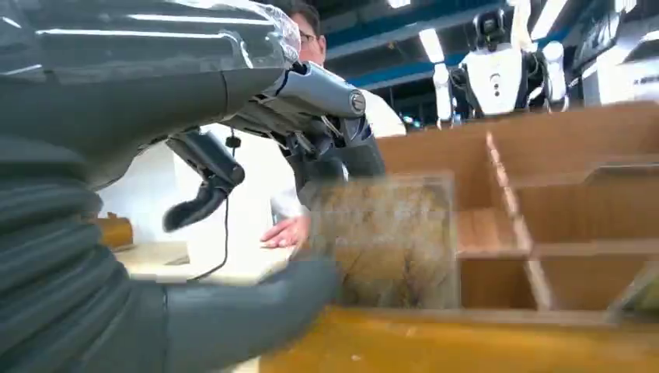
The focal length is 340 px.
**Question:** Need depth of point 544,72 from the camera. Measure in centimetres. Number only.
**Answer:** 103.3

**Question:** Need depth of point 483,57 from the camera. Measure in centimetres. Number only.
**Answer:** 108.7

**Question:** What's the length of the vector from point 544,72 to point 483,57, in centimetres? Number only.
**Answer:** 18.5

